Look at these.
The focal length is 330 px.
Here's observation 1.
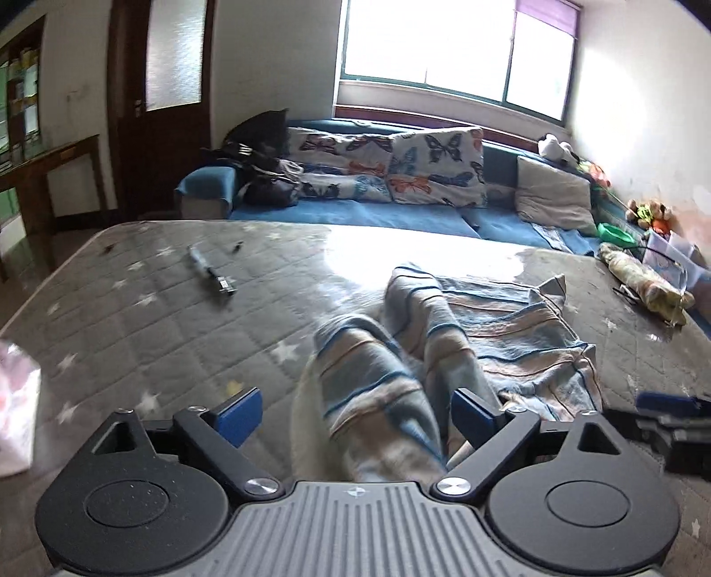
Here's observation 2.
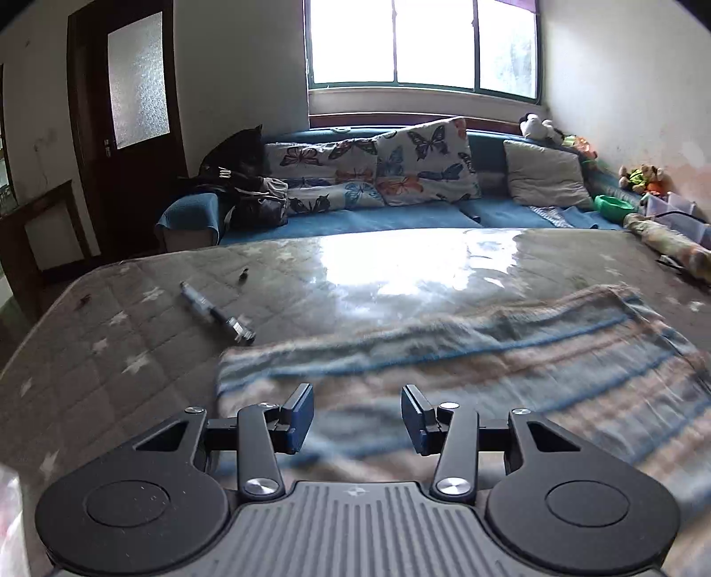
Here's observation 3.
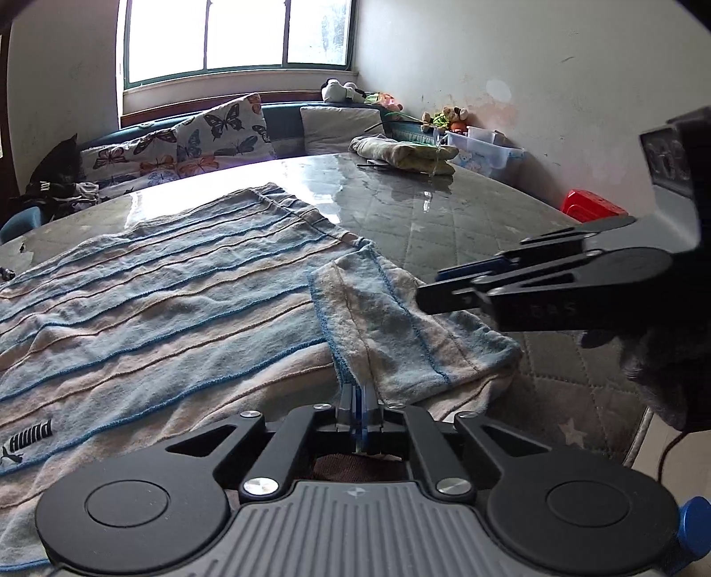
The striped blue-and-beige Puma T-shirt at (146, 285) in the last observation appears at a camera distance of 26 centimeters.
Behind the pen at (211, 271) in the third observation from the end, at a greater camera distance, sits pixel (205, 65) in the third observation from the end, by 110 centimeters.
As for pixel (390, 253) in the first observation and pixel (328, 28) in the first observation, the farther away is pixel (328, 28) in the first observation.
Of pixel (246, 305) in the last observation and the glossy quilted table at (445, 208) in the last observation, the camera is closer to pixel (246, 305) in the last observation.
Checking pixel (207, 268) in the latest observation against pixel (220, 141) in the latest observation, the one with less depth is pixel (207, 268) in the latest observation.
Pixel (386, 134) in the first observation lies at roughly 173 centimeters from the camera.
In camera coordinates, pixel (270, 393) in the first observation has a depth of 25 centimeters.
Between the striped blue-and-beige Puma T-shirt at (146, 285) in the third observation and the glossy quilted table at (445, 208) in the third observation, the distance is 39 centimeters.
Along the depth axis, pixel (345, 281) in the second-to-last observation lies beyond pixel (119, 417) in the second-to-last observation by 15 centimeters.
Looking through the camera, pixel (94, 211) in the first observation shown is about 193 centimeters away.
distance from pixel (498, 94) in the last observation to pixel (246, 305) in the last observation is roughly 216 centimeters
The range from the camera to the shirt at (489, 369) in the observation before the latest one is 23 centimeters.
